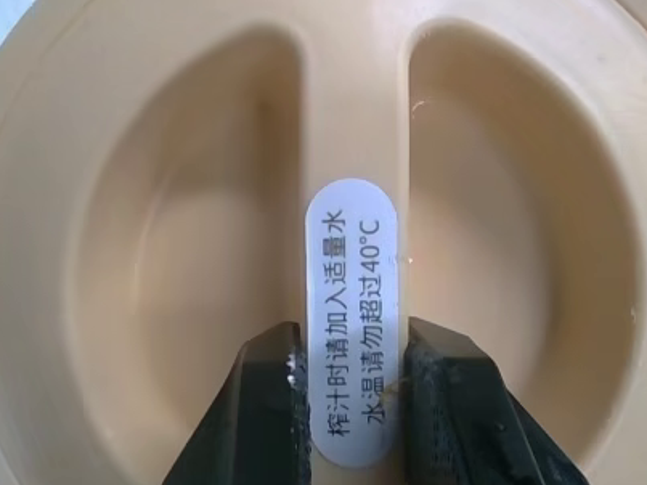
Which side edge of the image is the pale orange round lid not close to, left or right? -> Left
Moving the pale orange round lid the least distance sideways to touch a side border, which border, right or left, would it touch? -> Right
